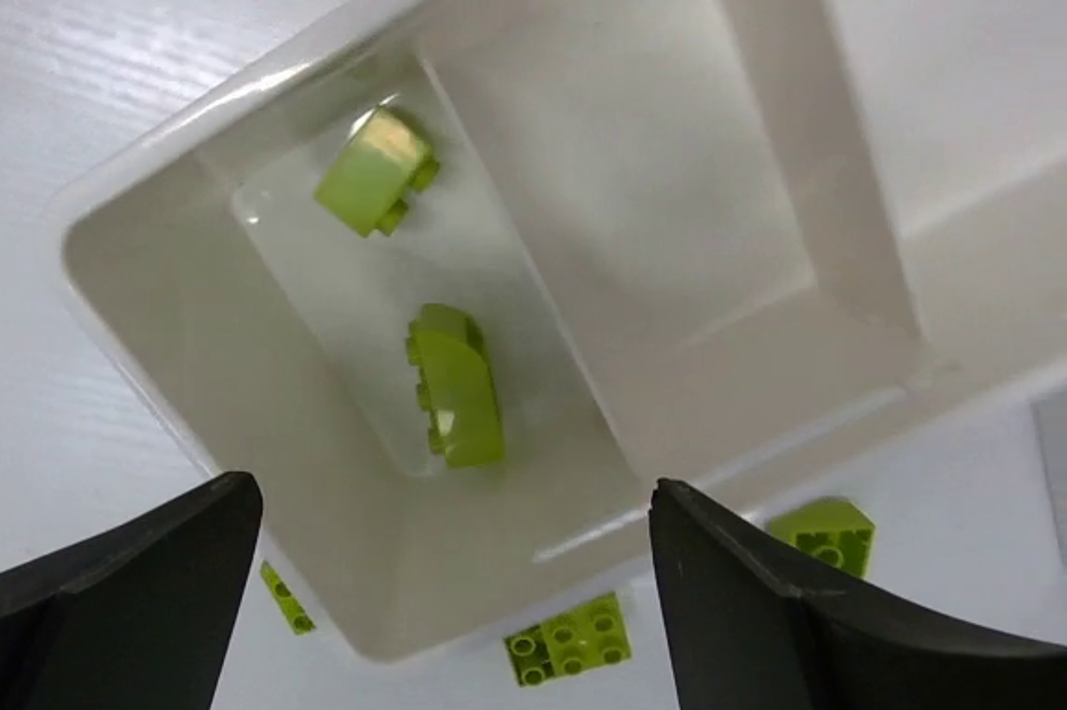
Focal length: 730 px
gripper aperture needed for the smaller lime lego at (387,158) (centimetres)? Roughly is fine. 2 centimetres
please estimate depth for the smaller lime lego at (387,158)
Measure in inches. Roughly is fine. 8 inches
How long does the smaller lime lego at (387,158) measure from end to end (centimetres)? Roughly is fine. 3 centimetres
